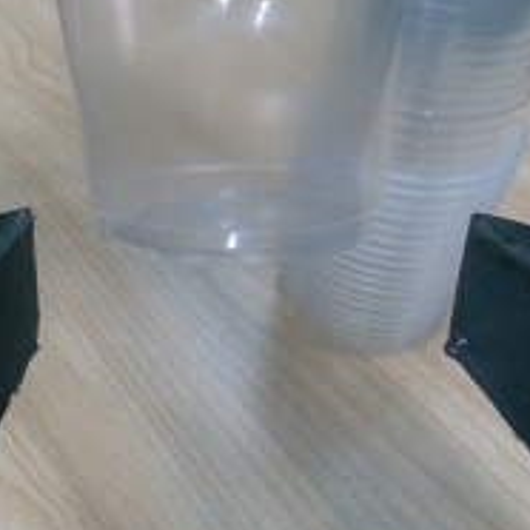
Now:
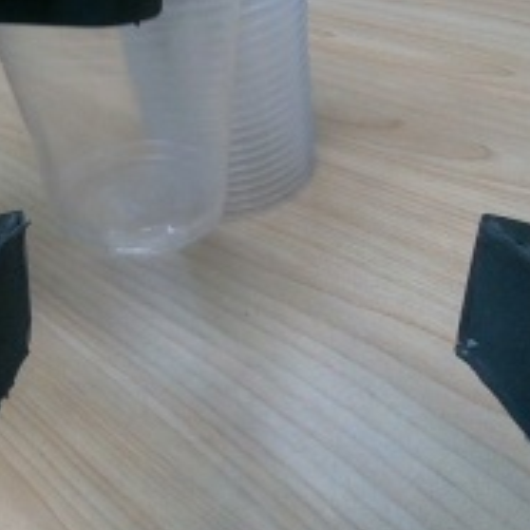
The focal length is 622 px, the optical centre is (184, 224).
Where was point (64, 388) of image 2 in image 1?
[147, 506]
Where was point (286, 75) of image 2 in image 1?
[461, 248]
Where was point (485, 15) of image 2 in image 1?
out of view
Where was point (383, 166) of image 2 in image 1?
hidden
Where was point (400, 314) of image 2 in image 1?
out of view
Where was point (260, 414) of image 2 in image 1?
out of view
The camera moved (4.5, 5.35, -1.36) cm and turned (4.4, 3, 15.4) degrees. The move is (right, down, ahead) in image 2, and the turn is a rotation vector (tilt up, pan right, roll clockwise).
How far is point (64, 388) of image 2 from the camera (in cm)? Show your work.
Same point in image 1: (147, 506)
Lens distortion: small
Without the rotation = (147, 506) rotated by (-4.4, -3, -15.4) degrees = (199, 570)
Shift in y = 570 - 388 = 182 px
Pixels from centre = 570 - 224 = 346 px
Depth = (focal length · move down - pixels from centre · move ahead) / shift = (622 · 5.35 - 346 · (-1.36)) / 182 = (3327.7 - (-470.56)) / 182 = 3798.26 / 182 = 20.9 cm
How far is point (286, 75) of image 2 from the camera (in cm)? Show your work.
Same point in image 1: (461, 248)
Lens distortion: small
Without the rotation = (461, 248) rotated by (-4.4, -3, -15.4) degrees = (426, 226)
Shift in y = 226 - 75 = 151 px
Pixels from centre = 226 - 224 = 2 px
Depth = (focal length · move down - pixels from centre · move ahead) / shift = (622 · 5.35 - 2 · (-1.36)) / 151 = (3327.7 - (-2.72)) / 151 = 3330.42 / 151 = 22.1 cm
